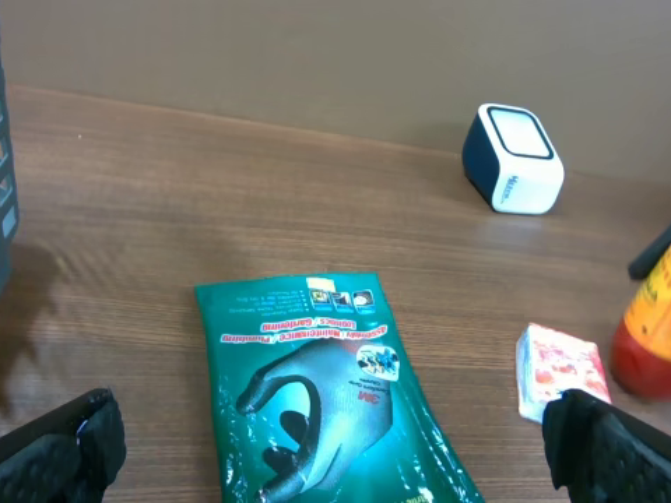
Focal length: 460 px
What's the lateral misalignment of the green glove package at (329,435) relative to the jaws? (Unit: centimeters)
0.7 centimeters left
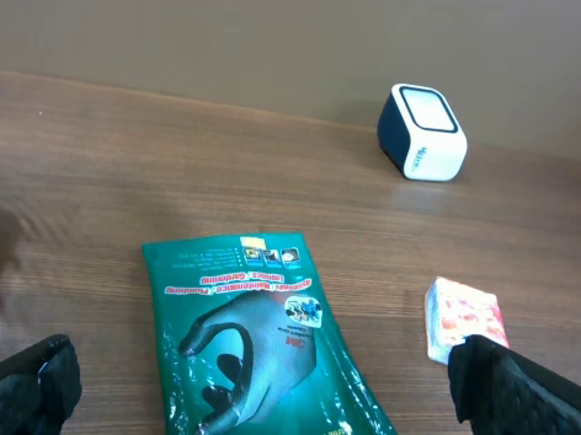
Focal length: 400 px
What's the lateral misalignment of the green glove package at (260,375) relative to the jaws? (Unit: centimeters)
0.7 centimeters left
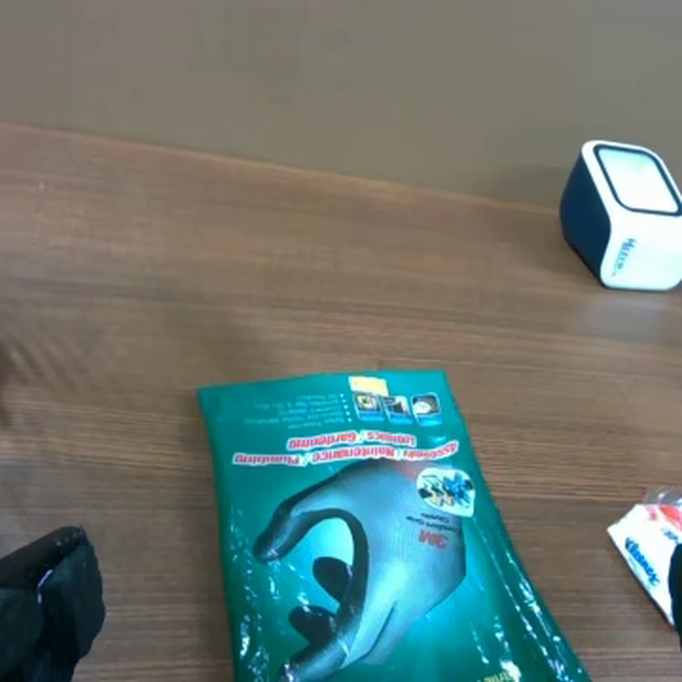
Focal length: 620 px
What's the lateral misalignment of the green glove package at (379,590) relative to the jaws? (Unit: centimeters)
0.6 centimeters left
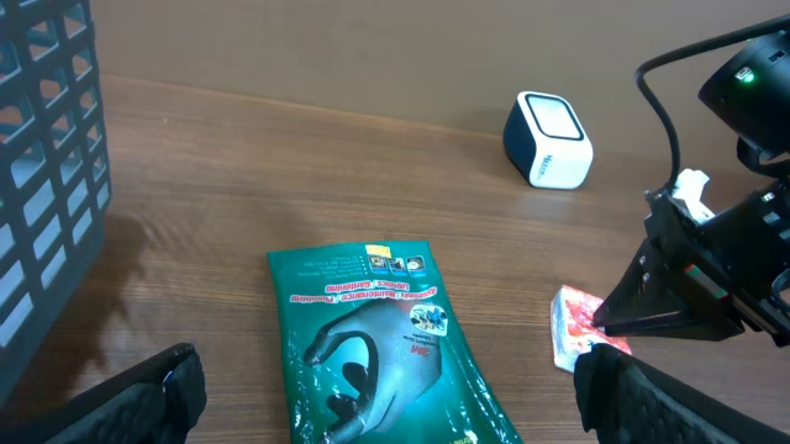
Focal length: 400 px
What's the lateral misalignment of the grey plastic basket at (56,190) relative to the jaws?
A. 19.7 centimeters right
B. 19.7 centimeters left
B. 19.7 centimeters left
